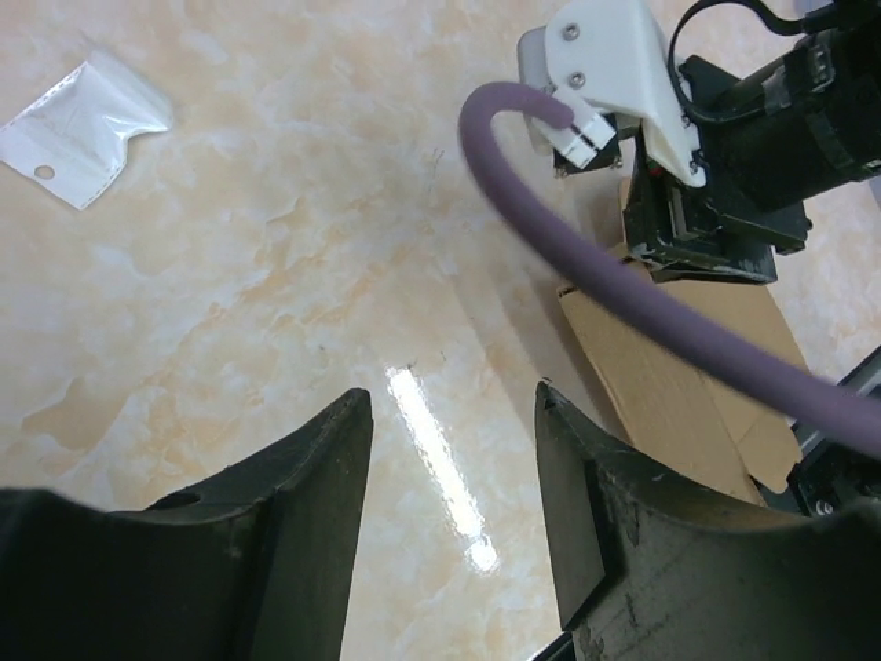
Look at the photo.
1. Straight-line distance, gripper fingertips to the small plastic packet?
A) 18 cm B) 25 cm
B
